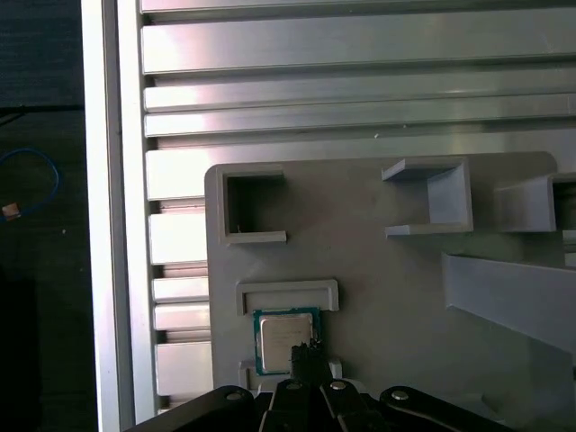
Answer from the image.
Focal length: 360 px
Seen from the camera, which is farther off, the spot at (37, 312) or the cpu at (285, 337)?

The spot at (37, 312)

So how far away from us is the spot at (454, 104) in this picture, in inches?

8.9 in

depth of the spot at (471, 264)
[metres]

0.188 m

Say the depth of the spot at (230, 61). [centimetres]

22.4 cm

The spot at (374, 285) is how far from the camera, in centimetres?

21.4 cm

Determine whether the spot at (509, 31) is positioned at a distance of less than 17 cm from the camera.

No

